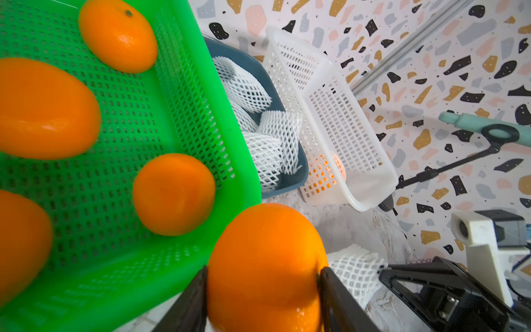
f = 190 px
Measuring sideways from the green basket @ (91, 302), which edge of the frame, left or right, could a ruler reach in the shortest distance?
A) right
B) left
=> B
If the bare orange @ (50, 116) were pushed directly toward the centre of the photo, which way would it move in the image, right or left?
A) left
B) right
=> B
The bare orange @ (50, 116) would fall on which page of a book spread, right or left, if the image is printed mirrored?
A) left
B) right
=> B
